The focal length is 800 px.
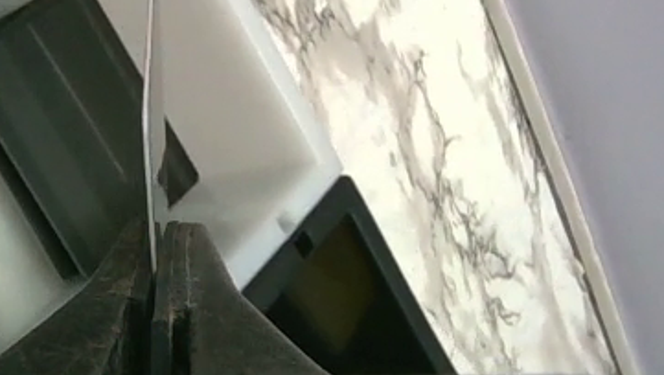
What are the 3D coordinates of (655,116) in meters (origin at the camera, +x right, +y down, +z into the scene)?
(0.200, -0.046, 0.538)

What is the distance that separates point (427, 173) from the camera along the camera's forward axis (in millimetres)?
453

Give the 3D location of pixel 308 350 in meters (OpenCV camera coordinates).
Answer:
(-0.012, 0.069, 0.346)

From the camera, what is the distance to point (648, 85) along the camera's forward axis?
0.531 meters

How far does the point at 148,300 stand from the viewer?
0.339ft

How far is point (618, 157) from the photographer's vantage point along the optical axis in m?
0.564

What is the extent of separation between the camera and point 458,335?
45.9 cm

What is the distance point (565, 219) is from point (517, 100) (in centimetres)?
9.1

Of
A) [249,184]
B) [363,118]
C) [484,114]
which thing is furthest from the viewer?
[484,114]

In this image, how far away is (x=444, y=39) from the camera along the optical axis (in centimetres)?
47.9

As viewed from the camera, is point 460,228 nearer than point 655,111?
Yes

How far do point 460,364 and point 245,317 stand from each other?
37.8 cm

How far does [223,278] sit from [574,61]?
1.569 feet

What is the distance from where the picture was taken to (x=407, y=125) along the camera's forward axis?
0.442m

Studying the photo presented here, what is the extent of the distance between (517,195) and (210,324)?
44.5 centimetres

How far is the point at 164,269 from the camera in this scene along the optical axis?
0.115 meters

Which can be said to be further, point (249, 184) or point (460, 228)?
point (460, 228)

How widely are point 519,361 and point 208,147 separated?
0.283m

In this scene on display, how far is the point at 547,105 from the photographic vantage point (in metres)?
0.561

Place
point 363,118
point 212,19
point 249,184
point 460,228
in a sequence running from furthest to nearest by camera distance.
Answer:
point 460,228, point 363,118, point 249,184, point 212,19

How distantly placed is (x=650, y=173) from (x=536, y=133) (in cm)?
7.9

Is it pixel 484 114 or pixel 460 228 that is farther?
pixel 484 114

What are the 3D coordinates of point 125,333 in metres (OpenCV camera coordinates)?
(-0.024, 0.017, 0.091)
